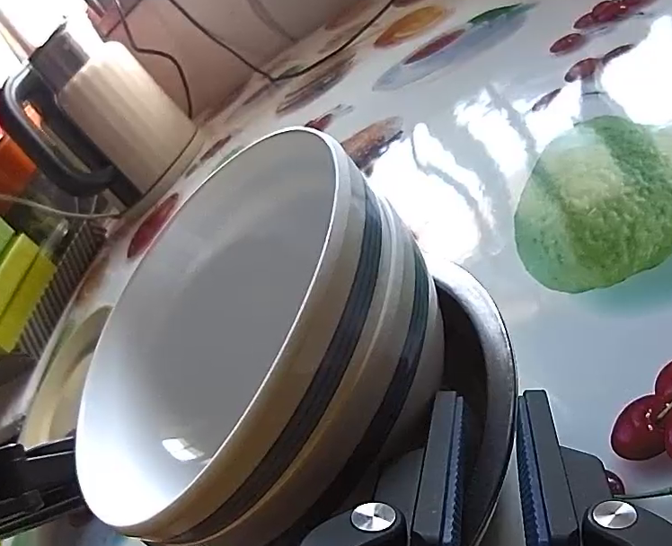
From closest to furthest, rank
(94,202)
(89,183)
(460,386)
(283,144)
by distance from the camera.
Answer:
(460,386), (283,144), (89,183), (94,202)

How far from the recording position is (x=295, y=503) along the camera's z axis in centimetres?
9.6

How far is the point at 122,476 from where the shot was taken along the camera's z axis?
5.39 inches

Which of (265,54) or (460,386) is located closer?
(460,386)

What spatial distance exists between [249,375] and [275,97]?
0.463m

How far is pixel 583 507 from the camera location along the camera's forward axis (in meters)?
0.073

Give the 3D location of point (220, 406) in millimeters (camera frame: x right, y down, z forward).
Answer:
(-36, 40, 163)

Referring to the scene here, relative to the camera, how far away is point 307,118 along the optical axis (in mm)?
449

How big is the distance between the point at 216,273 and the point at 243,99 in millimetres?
559

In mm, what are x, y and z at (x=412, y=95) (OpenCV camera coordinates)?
(47, -115, 344)

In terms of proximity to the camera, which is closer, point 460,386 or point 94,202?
point 460,386

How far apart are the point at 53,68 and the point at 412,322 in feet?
1.959

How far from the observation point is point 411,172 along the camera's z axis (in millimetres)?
281

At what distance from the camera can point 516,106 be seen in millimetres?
257

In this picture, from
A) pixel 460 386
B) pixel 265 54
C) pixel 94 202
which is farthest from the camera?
pixel 94 202

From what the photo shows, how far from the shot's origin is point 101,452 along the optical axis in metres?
0.142

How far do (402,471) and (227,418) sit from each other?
0.268 feet

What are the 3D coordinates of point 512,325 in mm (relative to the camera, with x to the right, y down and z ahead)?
(58, 18, 176)

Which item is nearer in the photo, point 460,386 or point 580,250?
point 460,386

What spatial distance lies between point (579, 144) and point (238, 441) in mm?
186

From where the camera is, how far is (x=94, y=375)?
16.2cm

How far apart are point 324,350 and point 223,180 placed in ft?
0.310

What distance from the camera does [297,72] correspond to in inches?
23.14
